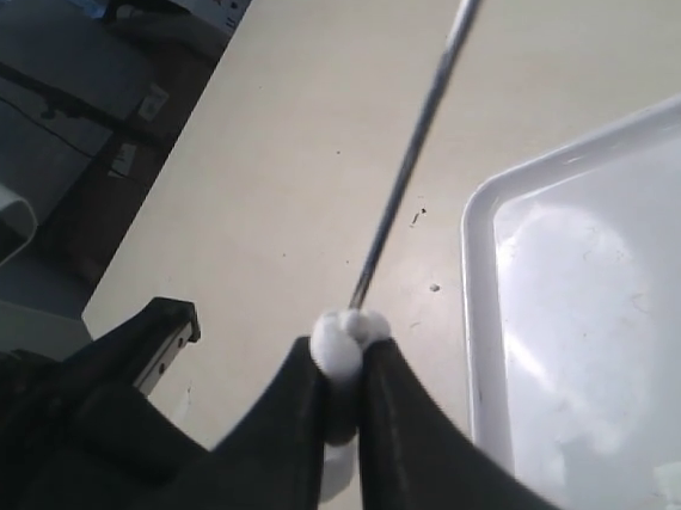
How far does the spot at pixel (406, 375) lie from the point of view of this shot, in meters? Around 0.100m.
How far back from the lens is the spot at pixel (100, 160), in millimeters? Around 1888mm.
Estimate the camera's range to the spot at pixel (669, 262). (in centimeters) Around 28.5cm.
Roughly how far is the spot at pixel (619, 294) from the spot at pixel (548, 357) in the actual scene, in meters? Around 0.048m.
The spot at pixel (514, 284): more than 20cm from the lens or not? Yes.
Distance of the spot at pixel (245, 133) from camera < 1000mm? Yes.
